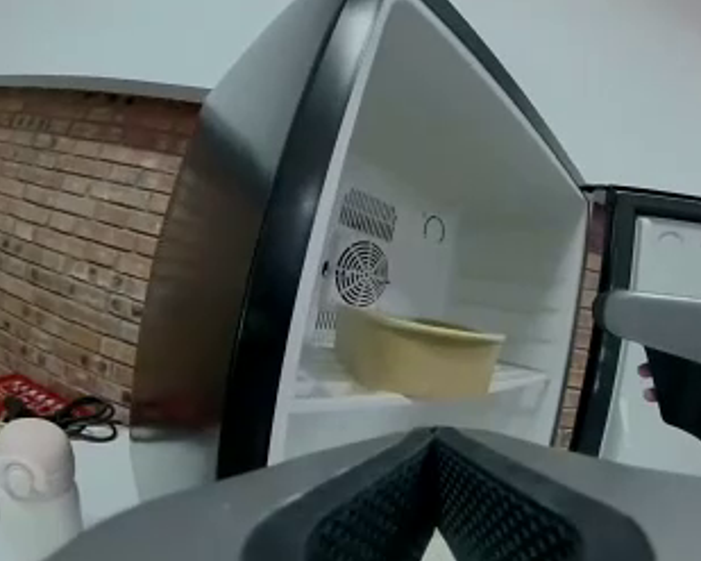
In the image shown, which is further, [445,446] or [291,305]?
[291,305]

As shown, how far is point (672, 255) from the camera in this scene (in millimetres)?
301

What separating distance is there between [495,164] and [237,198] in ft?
0.93

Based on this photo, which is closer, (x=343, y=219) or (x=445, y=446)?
(x=445, y=446)

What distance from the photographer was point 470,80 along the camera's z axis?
0.21 metres

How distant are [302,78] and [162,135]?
3.324 ft

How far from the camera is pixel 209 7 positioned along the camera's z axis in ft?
2.63

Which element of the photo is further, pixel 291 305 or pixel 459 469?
pixel 291 305

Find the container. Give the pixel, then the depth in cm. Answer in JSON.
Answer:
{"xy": [418, 346], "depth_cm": 20.8}

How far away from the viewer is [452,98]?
24.2 cm

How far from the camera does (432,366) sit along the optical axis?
0.21 metres

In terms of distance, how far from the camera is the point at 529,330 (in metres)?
0.41

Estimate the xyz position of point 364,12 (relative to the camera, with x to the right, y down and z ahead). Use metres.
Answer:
(0.001, -0.135, 0.145)

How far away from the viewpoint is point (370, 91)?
0.847 ft

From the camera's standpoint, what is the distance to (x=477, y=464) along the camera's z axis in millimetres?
86

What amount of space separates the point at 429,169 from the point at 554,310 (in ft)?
0.79

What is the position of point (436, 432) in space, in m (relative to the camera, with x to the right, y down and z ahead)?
(0.028, 0.053, 0.110)

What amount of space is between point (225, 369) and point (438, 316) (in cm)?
42.4
